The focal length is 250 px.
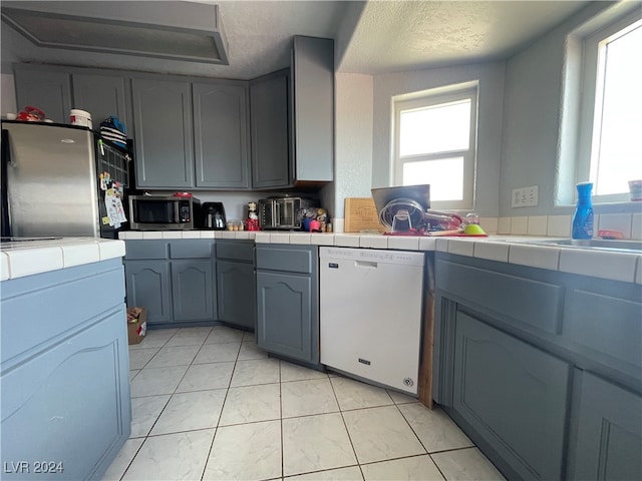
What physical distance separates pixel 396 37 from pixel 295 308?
1.70 meters

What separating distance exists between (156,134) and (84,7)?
947 mm

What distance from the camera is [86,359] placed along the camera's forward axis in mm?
759

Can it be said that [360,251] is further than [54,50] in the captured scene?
No

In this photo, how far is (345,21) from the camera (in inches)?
62.6

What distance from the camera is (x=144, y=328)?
2061 millimetres

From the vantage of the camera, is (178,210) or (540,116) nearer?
(540,116)

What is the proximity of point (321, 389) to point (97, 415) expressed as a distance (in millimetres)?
964

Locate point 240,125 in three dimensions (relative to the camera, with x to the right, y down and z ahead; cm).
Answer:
(-80, -113, 245)

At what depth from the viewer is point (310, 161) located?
1.92 meters

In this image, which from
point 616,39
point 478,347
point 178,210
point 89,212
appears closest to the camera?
point 478,347

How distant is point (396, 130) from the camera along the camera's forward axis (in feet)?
6.37

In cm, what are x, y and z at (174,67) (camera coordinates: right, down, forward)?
(-132, -155, 223)

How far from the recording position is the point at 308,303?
4.83ft

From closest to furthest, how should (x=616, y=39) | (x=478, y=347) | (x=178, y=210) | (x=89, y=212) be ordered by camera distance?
(x=478, y=347)
(x=616, y=39)
(x=89, y=212)
(x=178, y=210)

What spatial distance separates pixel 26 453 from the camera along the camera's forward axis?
577 mm

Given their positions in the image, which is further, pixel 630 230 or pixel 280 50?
pixel 280 50

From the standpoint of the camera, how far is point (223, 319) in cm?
224

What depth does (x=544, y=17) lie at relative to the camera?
127 centimetres

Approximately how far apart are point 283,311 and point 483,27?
1.97m

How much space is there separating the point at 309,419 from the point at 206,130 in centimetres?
252

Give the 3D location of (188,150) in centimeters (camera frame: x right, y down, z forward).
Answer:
(-129, -87, 242)

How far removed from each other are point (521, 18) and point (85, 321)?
90.3 inches
